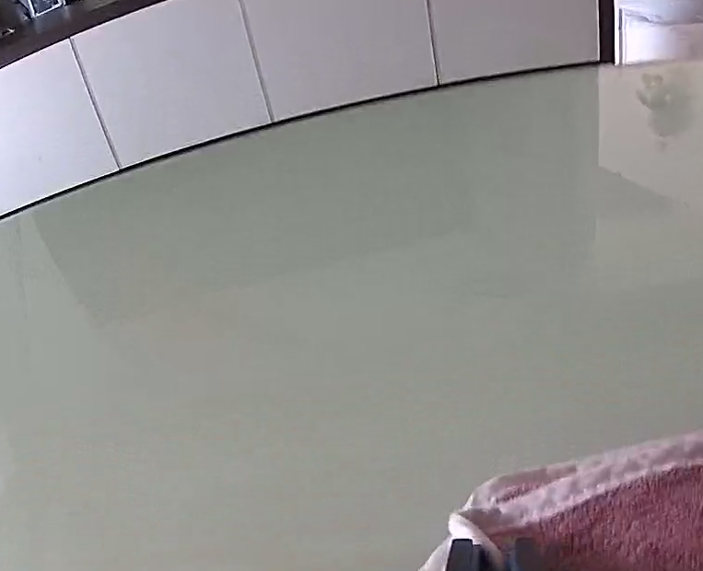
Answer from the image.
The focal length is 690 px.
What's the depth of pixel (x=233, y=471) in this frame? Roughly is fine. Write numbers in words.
Twenty-three centimetres
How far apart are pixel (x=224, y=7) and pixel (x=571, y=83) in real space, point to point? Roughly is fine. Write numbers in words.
One hundred thirteen centimetres
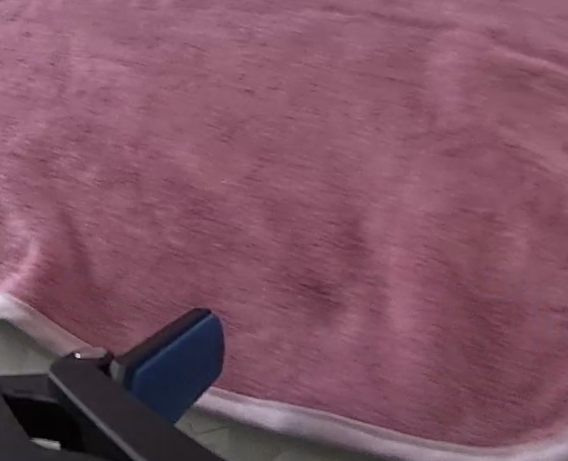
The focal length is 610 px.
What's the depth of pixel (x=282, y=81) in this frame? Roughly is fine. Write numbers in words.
Twenty-four centimetres
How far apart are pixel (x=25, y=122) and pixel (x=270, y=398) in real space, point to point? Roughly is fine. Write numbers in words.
Fifteen centimetres
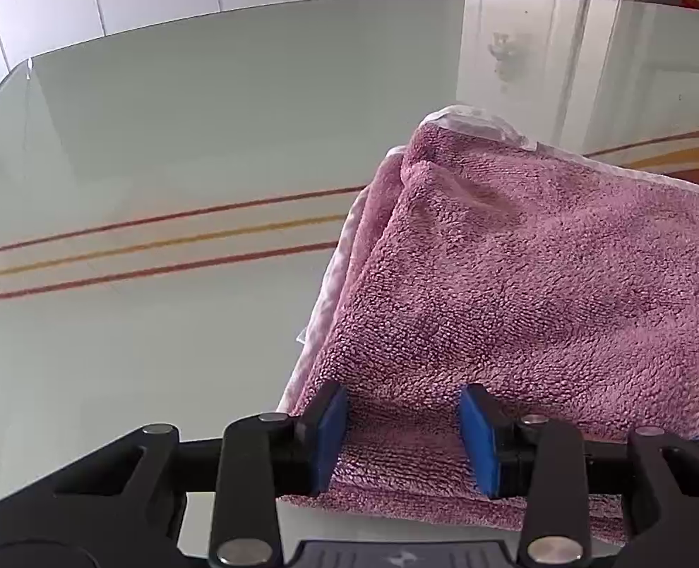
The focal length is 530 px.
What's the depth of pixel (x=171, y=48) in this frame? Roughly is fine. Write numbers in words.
Forty-four centimetres
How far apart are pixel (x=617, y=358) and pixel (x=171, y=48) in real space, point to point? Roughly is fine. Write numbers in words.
Forty-five centimetres
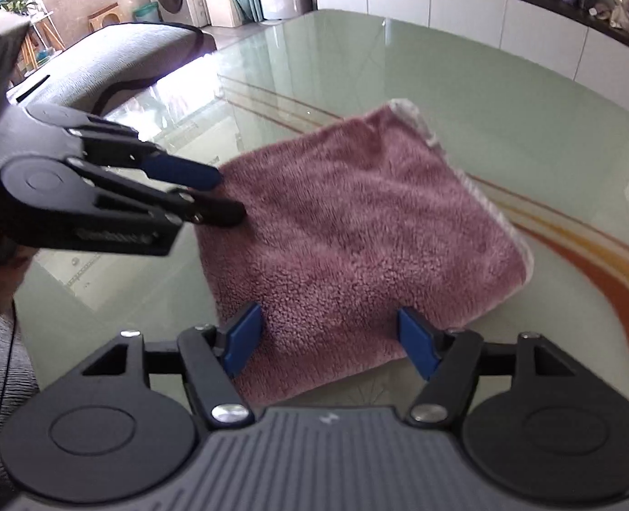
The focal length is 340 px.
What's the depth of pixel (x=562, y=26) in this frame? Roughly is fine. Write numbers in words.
Eighty-six centimetres
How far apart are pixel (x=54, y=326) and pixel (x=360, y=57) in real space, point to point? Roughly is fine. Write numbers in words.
Forty-three centimetres
